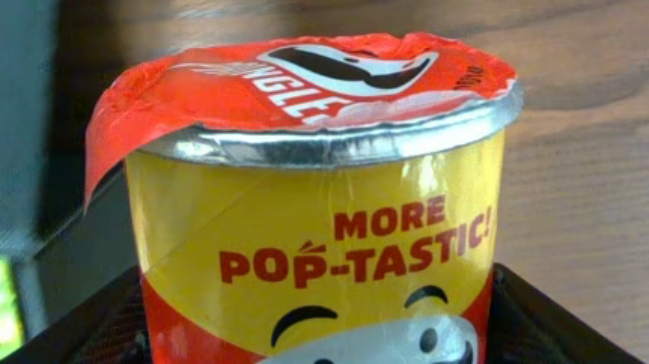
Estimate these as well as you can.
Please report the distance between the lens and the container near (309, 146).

5.7 cm

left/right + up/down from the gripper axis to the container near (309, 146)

Right by 0.0 cm and up by 4.5 cm

